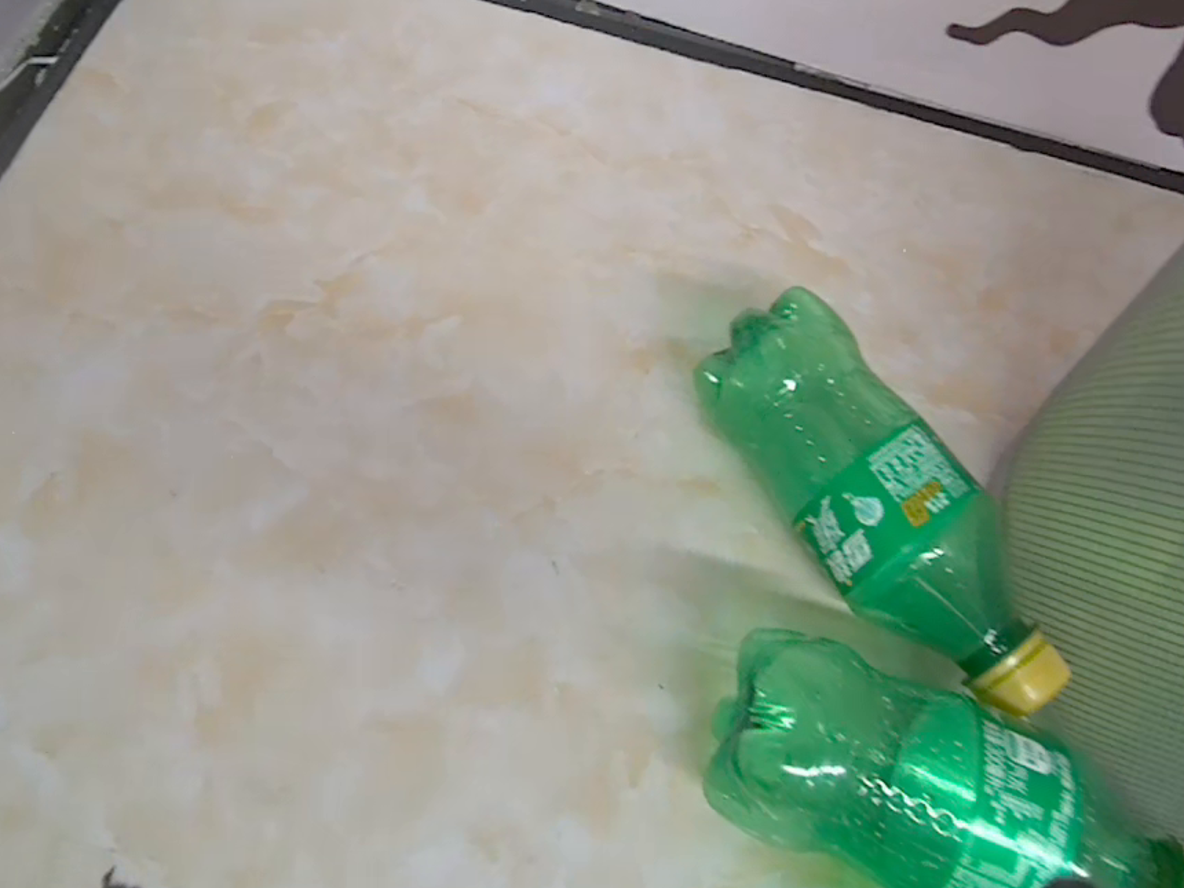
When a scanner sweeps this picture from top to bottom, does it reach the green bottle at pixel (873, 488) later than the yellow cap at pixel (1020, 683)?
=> No.
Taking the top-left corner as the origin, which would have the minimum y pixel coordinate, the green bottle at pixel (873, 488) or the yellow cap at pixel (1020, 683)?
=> The green bottle.
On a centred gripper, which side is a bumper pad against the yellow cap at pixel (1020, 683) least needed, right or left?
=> Left.
